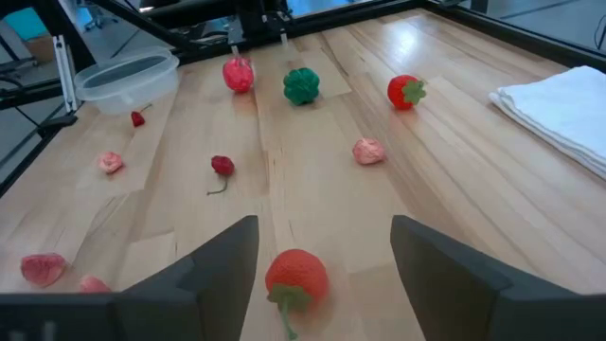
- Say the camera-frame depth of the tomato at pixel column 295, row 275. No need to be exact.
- about 7 inches
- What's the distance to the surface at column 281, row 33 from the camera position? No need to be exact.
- about 25 inches
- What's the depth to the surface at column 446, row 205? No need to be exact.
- about 10 inches
